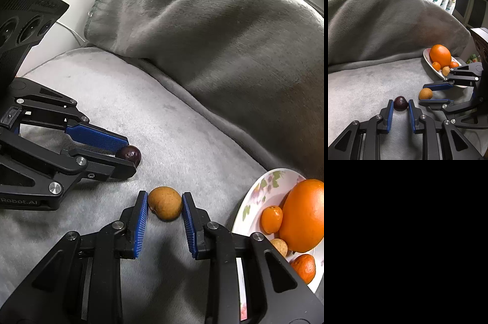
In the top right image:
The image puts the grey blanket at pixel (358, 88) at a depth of 12.3cm.
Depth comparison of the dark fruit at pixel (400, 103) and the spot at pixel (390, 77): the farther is the spot at pixel (390, 77).
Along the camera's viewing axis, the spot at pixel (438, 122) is 7.4cm out.
